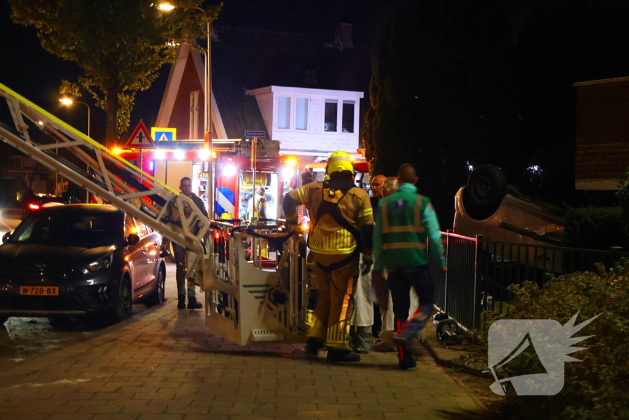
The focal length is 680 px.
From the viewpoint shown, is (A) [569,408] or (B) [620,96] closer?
(A) [569,408]

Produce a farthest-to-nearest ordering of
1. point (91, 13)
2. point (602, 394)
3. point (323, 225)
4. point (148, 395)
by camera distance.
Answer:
point (91, 13) → point (323, 225) → point (148, 395) → point (602, 394)

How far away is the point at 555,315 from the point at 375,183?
383 centimetres

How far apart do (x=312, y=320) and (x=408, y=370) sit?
118cm

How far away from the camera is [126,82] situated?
20.2 m

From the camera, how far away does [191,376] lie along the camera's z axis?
6301 mm

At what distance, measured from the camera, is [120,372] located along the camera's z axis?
635 centimetres

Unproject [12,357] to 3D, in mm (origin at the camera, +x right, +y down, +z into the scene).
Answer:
(-3136, 1531, 7109)

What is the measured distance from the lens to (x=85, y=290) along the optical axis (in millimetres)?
8375

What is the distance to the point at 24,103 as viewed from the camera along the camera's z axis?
7.55 meters

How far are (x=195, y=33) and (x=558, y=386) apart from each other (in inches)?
716

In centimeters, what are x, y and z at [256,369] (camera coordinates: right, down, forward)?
(-56, 154, 662)

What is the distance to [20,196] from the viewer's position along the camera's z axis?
191 ft

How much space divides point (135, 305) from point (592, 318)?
782cm

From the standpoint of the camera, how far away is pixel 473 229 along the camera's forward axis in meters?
13.2

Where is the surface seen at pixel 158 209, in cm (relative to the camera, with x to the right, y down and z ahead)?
(-205, -1, 901)

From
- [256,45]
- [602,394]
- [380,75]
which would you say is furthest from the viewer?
[256,45]

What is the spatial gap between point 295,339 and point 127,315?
10.3 ft

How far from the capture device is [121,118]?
25.3m

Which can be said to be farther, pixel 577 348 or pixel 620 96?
pixel 620 96

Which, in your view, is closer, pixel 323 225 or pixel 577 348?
pixel 577 348

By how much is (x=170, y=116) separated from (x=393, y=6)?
2000 centimetres

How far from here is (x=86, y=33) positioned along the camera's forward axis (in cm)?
1847
